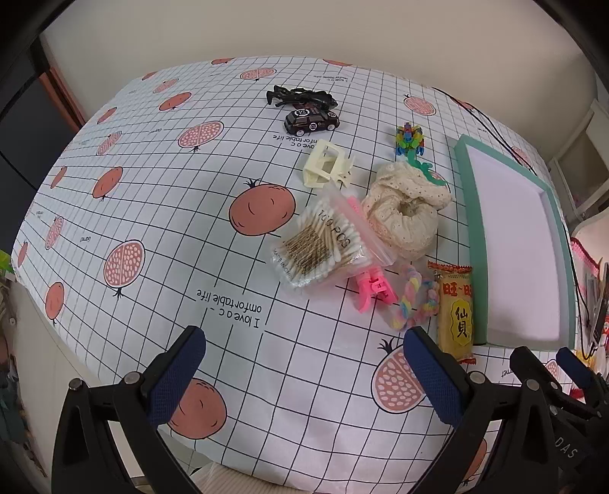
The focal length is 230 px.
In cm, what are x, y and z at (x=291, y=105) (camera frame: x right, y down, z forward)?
(-1.9, -24.6, 31.0)

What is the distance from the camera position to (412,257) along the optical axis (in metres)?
0.21

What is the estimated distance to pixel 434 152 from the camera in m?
0.27

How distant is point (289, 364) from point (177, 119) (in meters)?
0.42

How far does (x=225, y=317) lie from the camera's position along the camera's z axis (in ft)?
0.66

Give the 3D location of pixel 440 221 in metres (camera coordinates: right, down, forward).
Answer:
(0.157, -0.045, 0.232)

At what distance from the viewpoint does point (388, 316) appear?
197 millimetres

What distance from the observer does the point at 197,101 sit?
1.092ft

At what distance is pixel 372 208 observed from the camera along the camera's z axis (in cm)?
21.9

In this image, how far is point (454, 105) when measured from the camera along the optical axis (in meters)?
0.34

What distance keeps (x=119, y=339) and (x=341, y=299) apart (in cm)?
24.3

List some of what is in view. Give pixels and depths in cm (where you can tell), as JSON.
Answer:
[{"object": "cream lace scrunchie", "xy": [404, 209]}, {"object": "teal tray", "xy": [471, 228], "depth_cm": 22.1}, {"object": "pastel braided hair tie", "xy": [412, 304]}, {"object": "yellow rice cracker packet", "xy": [454, 308], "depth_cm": 17.1}, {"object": "colourful block toy", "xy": [409, 137], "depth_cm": 23.5}, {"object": "black toy car", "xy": [312, 121], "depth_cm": 26.3}]

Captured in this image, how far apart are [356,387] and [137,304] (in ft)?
0.76

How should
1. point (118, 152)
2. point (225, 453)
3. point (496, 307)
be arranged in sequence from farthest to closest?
point (118, 152), point (496, 307), point (225, 453)

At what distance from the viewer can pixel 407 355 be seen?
0.329 feet

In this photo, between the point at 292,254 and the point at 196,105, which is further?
the point at 196,105

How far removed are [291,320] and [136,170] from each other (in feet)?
1.06

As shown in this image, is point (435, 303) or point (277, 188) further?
point (277, 188)
